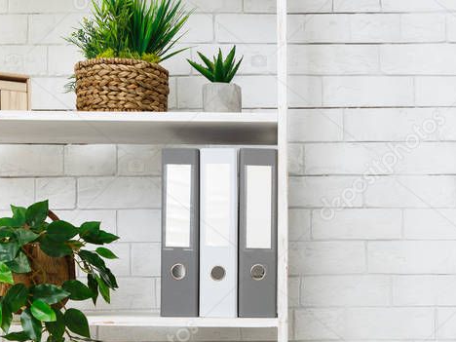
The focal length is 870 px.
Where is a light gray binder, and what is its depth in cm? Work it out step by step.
Location: (258, 233)
Endpoints: (258, 149), (258, 317)
Span in pixels = 317 - 149 = 168 px
True span ~ 31.6 cm
Depth = focal length * true span / span in pixels = 870 * 31.6 / 168 = 163.6 cm
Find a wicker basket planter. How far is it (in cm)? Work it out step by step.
Location: (121, 85)
Endpoints: (76, 83), (169, 88)
Span in pixels = sqrt((169 - 76)**2 + (88 - 83)**2) = 93 px
True span ~ 17.8 cm
Depth = focal length * true span / span in pixels = 870 * 17.8 / 93 = 166.5 cm
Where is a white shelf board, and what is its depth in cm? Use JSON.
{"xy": [89, 128], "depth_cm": 171.6}
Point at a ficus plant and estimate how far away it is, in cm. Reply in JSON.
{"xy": [21, 296], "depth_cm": 158.7}
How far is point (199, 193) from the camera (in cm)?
164.3
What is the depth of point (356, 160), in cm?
191.2
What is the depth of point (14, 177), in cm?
189.5
